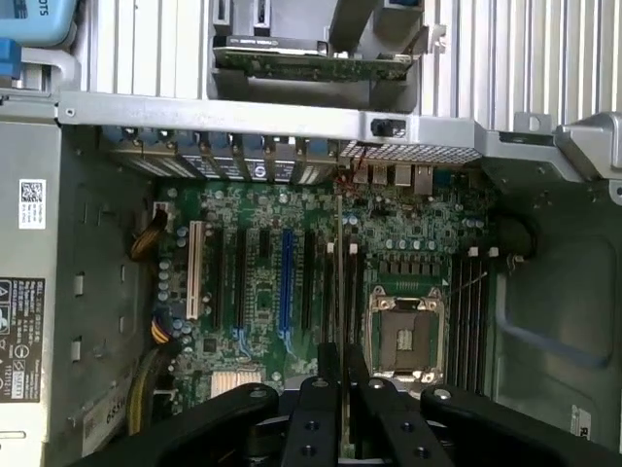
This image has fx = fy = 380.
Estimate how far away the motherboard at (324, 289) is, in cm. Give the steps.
True size ≈ 27.2 cm
Endpoints: (157, 296), (449, 285)
Size in pixels = √((449 − 157)² + (296 − 285)²) = 292 px
Distance = focal length × true size / size in pixels = 380 × 27.2 / 292 = 35.4 cm
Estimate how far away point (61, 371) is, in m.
0.208
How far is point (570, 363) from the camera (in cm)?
28.0
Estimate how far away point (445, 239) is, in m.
0.371
